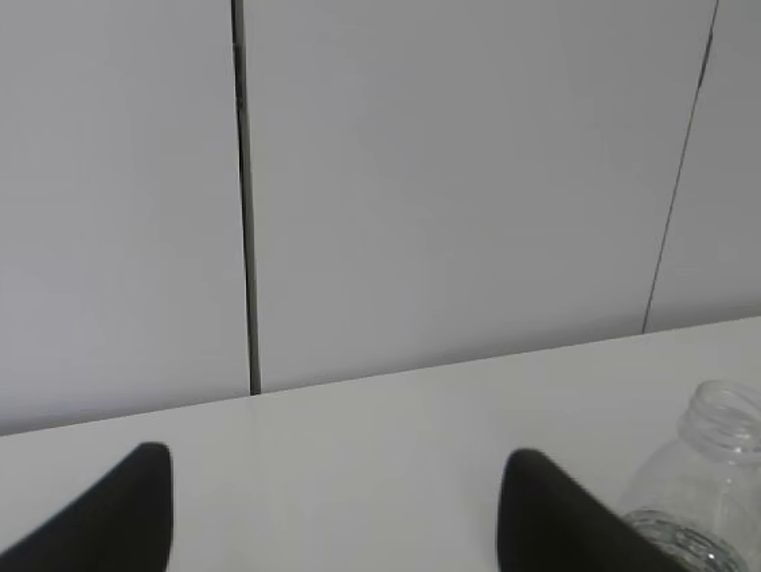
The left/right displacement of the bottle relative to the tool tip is 14 cm right.
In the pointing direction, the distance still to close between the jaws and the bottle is 12 cm.
